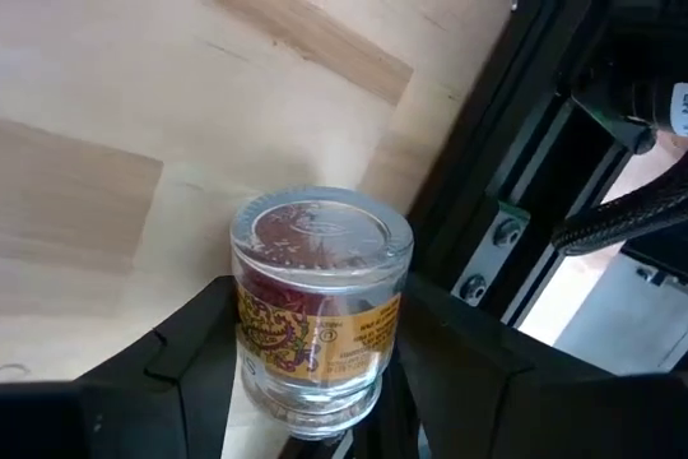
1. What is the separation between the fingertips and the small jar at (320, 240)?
Roughly 2.5cm.
